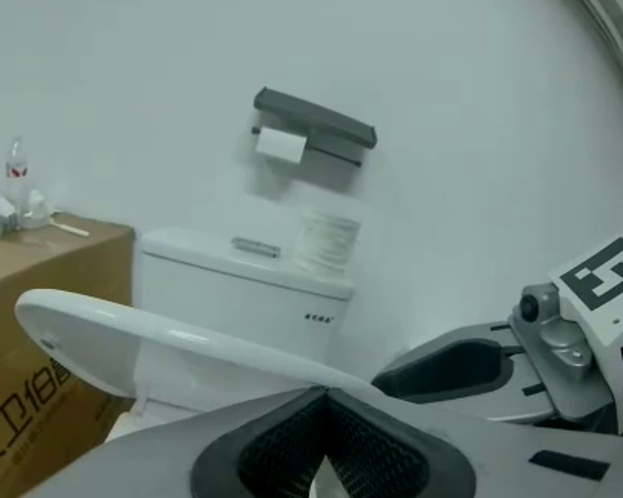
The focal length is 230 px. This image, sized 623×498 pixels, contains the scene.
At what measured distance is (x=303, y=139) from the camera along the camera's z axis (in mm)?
507

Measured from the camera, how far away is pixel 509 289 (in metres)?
0.74

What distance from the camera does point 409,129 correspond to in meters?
0.58

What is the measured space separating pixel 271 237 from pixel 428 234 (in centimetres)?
45.8

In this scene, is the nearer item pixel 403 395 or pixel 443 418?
pixel 443 418

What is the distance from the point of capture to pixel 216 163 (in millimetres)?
562

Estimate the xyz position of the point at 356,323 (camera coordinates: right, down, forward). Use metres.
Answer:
(0.138, 0.230, 0.684)

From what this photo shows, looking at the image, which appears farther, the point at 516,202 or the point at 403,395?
the point at 516,202

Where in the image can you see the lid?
[177, 337]

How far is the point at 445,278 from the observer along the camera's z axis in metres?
0.69

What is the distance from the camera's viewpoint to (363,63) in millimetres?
522

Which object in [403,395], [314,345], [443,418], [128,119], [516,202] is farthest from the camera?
[516,202]

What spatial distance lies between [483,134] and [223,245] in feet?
2.60

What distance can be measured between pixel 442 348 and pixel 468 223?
67.8cm

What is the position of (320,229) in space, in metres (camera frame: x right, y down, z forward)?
(0.014, -0.030, 0.357)

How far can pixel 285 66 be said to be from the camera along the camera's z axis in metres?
0.51

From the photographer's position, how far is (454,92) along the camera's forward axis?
0.56 meters

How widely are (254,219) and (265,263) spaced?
277 millimetres
